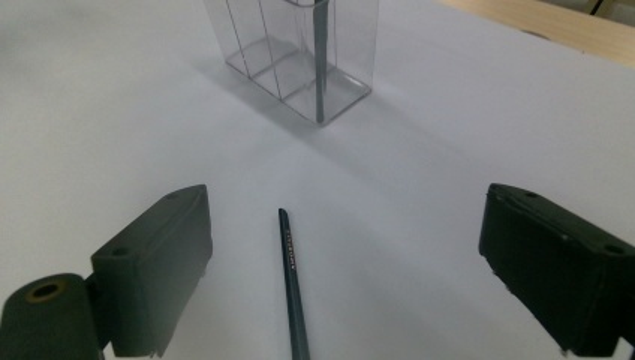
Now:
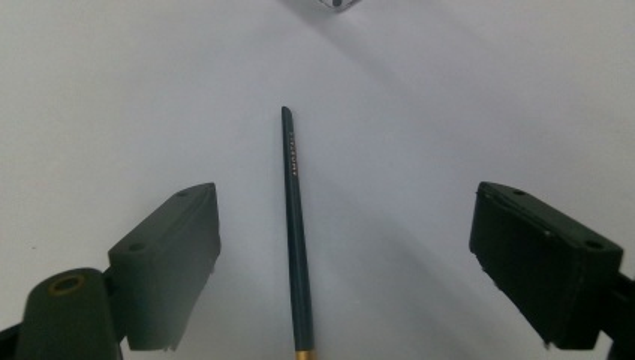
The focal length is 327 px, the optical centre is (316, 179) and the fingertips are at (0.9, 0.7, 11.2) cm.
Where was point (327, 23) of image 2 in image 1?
[312, 136]
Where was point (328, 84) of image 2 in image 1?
[317, 186]
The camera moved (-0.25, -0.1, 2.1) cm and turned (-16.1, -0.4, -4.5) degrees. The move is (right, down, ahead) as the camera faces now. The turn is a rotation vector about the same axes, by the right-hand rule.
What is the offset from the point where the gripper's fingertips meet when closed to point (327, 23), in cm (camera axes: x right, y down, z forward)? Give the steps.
In image 1: (312, 136)
Lens distortion: small, but the point shifts too little to triangulate reliably
Depth: about 18.6 cm
Right of the camera = (x - centre x) * depth / focal length = (327 - 316) * 18.6 / 327 = 0.6 cm
Down from the camera = (y - centre y) * depth / focal length = (23 - 179) * 18.6 / 327 = -8.9 cm
Offset = (right, down, depth) - fingertips = (0.6, -8.9, 18.6) - (0.9, 0.7, 11.2) = (-0.3, -9.6, 7.4) cm
If I closed now, would that point be between the fingertips? no
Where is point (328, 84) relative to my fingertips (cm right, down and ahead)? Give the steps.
In image 1: (317, 186)
Lens distortion: small
Without the rotation = (317, 186) rotated by (16.1, 0.4, 4.5) degrees = (323, 92)
Parallax in y = 92 - 84 = 8 px, too small to triangulate
Depth: about 17.1 cm
Right of the camera = (x - centre x) * depth / focal length = (328 - 316) * 17.1 / 327 = 0.6 cm
Down from the camera = (y - centre y) * depth / focal length = (84 - 179) * 17.1 / 327 = -5.0 cm
Offset = (right, down, depth) - fingertips = (0.6, -5.0, 17.1) - (0.9, 0.7, 11.2) = (-0.3, -5.7, 5.9) cm
If I closed now, would that point be between the fingertips? no
